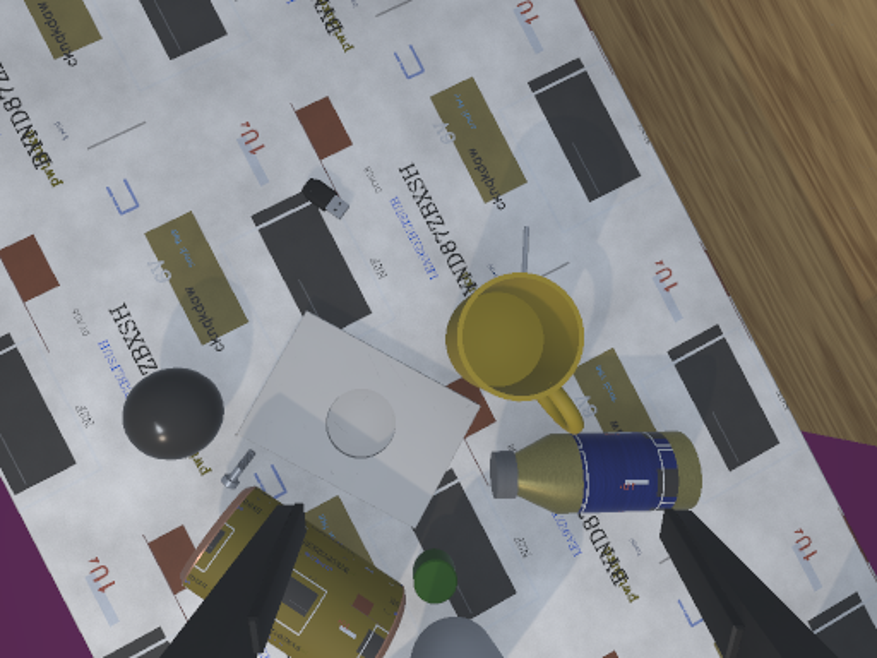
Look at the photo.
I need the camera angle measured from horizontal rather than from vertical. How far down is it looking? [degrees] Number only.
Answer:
85
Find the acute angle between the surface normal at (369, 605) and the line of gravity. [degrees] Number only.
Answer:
45
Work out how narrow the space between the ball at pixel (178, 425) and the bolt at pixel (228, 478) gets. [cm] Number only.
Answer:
2
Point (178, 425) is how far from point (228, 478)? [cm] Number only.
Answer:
6
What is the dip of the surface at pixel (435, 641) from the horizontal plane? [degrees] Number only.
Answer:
80
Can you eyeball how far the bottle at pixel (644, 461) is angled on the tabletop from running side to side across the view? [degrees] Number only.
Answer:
1
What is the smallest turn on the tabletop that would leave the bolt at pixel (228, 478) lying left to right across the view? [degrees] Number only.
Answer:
54
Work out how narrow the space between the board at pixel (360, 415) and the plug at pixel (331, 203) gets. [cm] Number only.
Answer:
7
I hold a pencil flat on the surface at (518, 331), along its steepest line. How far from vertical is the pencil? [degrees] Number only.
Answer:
90
